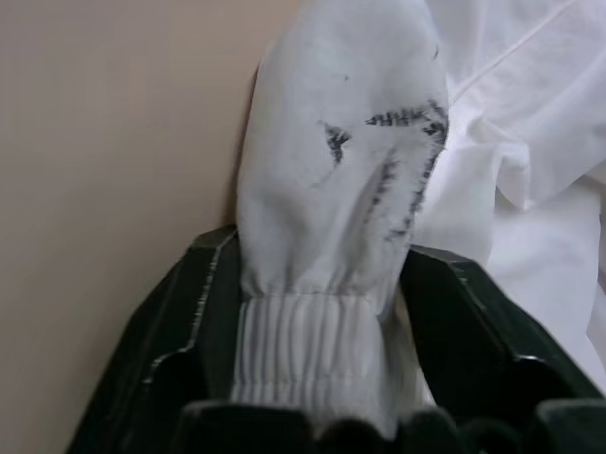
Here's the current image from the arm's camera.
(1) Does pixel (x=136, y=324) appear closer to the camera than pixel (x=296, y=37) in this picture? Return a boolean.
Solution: true
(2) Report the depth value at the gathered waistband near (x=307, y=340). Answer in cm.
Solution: 7.6
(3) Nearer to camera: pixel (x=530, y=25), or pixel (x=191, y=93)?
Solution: pixel (x=191, y=93)
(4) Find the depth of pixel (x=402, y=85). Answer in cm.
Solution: 9.2
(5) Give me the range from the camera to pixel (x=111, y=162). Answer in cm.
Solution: 8.1
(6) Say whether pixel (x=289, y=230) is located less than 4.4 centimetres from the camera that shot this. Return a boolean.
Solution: false
